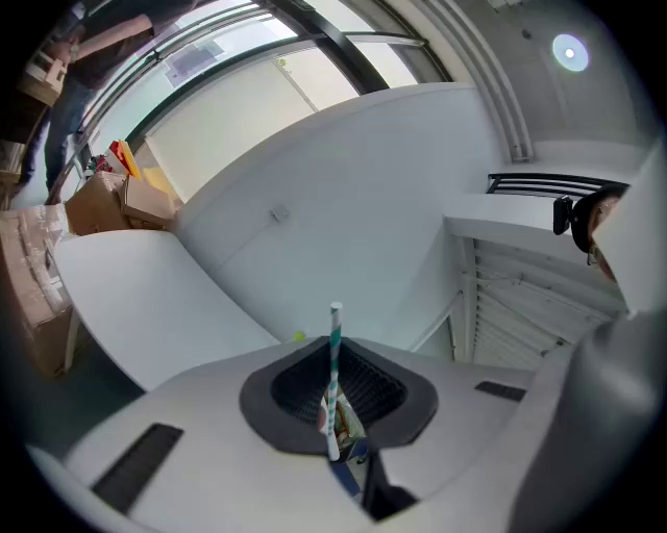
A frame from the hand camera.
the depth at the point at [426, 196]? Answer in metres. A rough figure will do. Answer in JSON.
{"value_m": 1.13}
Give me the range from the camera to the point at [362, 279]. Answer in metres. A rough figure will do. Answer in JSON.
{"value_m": 1.11}
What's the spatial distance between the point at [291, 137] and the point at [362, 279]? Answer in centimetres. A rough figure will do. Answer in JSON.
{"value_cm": 99}
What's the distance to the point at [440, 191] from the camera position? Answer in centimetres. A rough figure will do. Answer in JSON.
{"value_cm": 117}
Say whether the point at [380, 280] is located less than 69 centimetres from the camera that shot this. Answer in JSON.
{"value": false}
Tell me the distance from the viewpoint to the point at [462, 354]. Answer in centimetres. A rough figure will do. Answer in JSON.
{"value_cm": 296}
